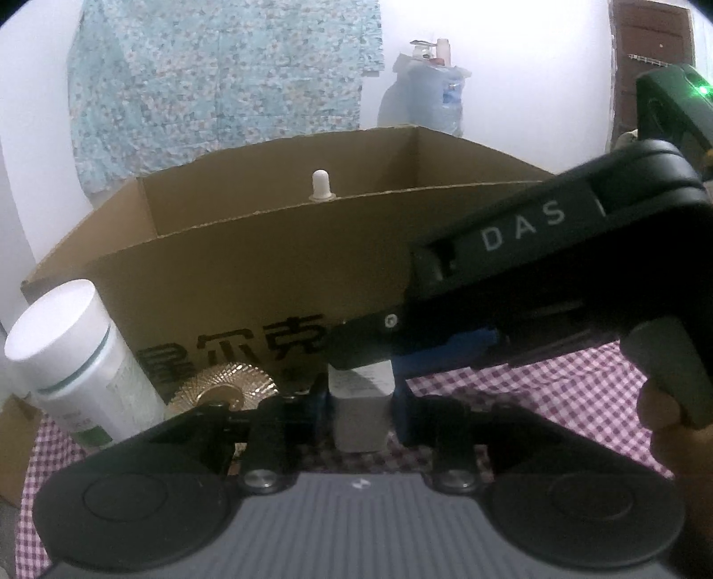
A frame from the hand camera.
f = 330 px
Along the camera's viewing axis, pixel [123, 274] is 11.6 centimeters out.
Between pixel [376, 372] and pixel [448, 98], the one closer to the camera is pixel [376, 372].
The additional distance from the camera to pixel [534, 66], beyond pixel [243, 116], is 27.9 centimeters.
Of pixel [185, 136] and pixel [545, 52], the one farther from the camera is pixel [545, 52].
